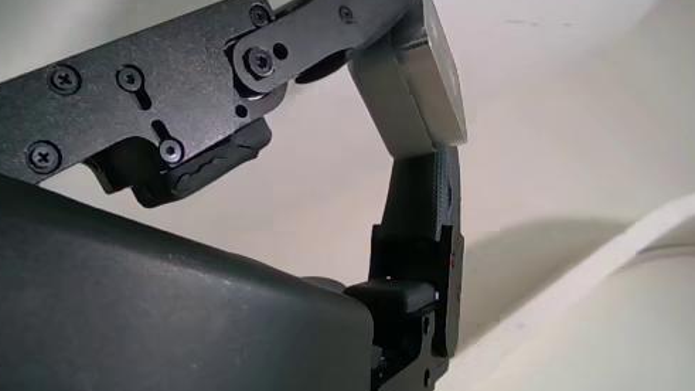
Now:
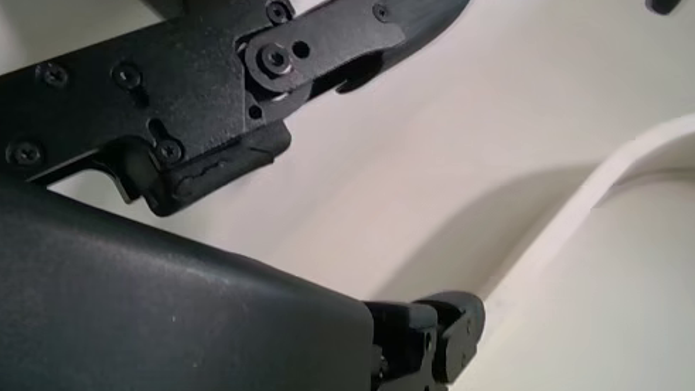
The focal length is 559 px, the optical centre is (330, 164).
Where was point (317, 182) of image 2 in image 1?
[361, 139]
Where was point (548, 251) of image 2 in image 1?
[578, 285]
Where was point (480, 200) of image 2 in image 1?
[510, 229]
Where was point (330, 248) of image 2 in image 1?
[346, 238]
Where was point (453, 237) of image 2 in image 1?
[474, 260]
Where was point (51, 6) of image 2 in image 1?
out of view
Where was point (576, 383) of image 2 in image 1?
out of view
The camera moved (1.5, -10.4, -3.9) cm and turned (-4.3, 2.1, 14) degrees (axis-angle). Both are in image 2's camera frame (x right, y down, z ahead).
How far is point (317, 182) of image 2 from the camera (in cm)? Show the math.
In image 1: (361, 139)
Lens distortion: small
With the camera's turn undone = (361, 139) rotated by (4.3, -2.1, -14) degrees = (329, 93)
Shift in y = 93 − 182 = -89 px
Pixels from centre = 93 − 164 = -71 px
Depth = (focal length × move down − pixels from centre × move ahead) / shift = (559 × (-10.4) − (-71) × (-3.9)) / (-89) = (-5813.6 − 276.9) / (-89) = -6090.5 / (-89) = 68.4 cm
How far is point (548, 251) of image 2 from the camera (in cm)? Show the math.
In image 1: (578, 285)
Lens distortion: small
With the camera's turn undone = (578, 285) rotated by (4.3, -2.1, -14) degrees = (568, 181)
Shift in y = 181 − 251 = -70 px
Pixels from centre = 181 − 164 = 17 px
Depth = (focal length × move down − pixels from centre × move ahead) / shift = (559 × (-10.4) − 17 × (-3.9)) / (-70) = (-5813.6 − (-66.3)) / (-70) = -5747.3 / (-70) = 82.1 cm
